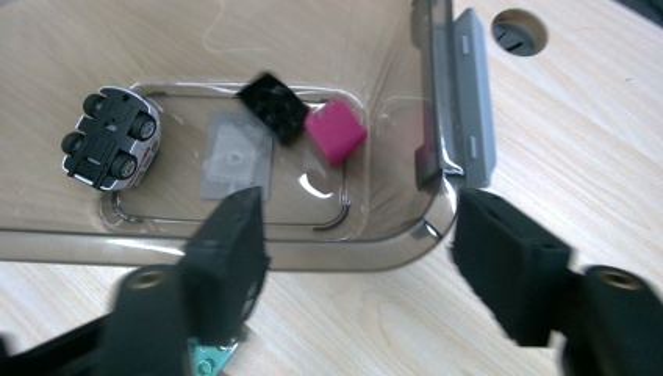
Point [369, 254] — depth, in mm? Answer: About 114 mm.
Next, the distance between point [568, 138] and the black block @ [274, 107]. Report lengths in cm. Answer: About 23.1 cm.
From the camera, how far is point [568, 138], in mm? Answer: About 268 mm.
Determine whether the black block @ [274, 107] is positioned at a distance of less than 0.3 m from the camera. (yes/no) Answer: Yes.
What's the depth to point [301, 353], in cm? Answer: About 22.3 cm.
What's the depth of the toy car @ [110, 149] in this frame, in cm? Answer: About 21.4 cm.
